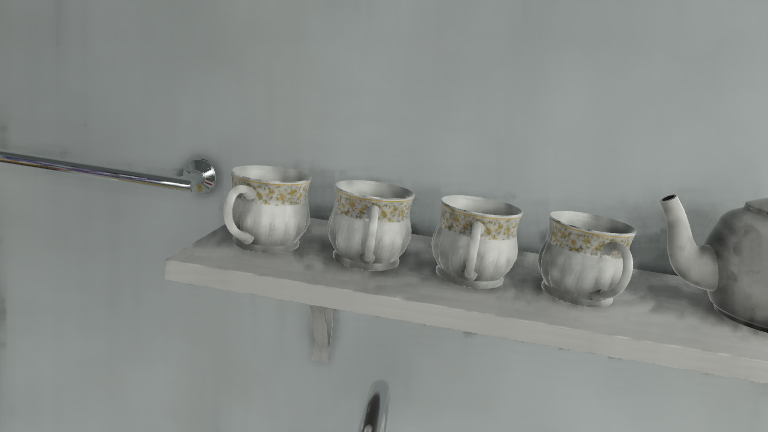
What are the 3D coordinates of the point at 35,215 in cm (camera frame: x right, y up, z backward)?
(-50.9, 0.1, -84.8)

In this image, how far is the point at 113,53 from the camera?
2.552 feet

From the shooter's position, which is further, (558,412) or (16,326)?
(16,326)

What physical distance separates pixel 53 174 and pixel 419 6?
1.851 ft

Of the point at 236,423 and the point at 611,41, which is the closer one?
the point at 611,41

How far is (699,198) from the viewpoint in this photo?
72.0cm

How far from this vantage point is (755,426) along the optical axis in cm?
77.6

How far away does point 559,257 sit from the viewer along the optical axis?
58.5cm

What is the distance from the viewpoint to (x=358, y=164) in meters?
0.767

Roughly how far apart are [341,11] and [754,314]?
57.0 cm

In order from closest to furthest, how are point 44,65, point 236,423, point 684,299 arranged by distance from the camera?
point 684,299 < point 44,65 < point 236,423

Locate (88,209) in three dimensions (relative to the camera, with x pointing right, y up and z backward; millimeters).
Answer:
(-424, 9, -834)

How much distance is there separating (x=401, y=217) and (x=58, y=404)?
68.4 centimetres

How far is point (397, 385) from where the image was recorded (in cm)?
83.2

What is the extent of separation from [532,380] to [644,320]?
0.875 ft

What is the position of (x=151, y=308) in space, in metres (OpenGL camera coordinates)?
(-0.343, -0.136, -0.857)

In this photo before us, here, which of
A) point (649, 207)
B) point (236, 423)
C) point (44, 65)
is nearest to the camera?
point (649, 207)

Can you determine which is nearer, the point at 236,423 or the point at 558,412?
the point at 558,412

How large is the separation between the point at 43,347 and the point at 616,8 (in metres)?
0.941

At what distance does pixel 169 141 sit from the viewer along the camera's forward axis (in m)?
0.795

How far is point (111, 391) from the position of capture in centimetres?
89.8

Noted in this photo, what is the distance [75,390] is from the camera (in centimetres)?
90.7

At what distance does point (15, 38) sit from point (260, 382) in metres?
0.588
